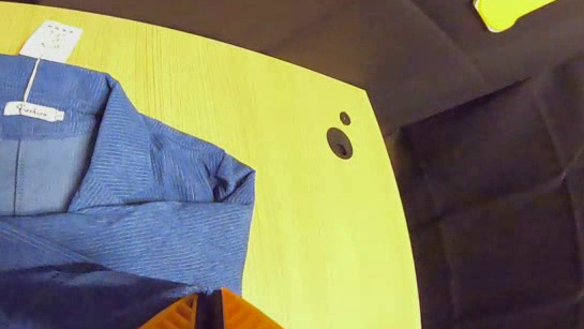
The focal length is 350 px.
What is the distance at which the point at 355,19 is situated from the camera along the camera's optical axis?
1.370 ft

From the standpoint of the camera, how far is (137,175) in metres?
0.284

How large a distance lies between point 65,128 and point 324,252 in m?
0.328

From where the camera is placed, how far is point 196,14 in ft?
1.253

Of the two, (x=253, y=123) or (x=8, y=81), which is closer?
(x=8, y=81)

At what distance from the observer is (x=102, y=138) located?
0.867 ft

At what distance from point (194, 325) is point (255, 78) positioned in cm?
40.5

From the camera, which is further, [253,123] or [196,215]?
[253,123]

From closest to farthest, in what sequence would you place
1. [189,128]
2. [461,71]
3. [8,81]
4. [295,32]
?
1. [8,81]
2. [189,128]
3. [295,32]
4. [461,71]

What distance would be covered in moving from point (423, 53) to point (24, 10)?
572mm

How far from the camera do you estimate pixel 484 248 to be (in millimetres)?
719

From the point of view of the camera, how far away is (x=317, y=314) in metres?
0.363

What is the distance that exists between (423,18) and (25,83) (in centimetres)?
48.6

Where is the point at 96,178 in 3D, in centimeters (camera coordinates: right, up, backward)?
(-16.1, -1.3, -25.1)

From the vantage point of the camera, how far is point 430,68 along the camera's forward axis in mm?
551

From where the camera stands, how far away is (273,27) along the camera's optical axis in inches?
16.71

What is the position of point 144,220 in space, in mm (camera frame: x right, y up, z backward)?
(-123, -54, -266)

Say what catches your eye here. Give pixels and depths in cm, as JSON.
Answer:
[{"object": "tabletop", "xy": [313, 253], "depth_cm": 39.6}, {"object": "sleeve", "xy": [34, 242], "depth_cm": 19.1}, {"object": "white paper tag", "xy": [50, 41], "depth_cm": 28.4}]
